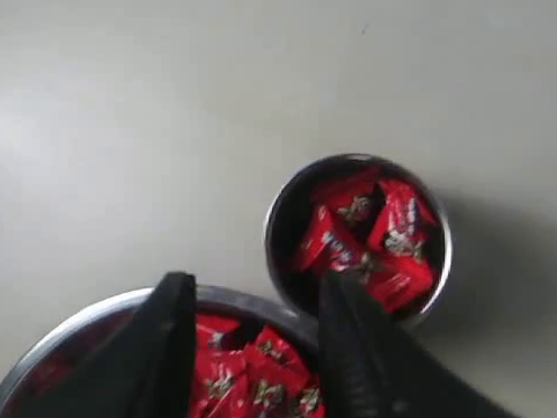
straight-line distance pixel (495, 92) to the cup at (275, 219) - 13.4cm
real distance pixel (12, 270) to pixel (123, 199) - 7.9cm
estimated 3D distance, pixel (463, 415) to pixel (58, 11) - 34.2cm
closer one (pixel (12, 270), the cup at (275, 219)) - the cup at (275, 219)
pixel (495, 92) z-depth - 27.1cm
depth reading for pixel (58, 11) - 33.9cm
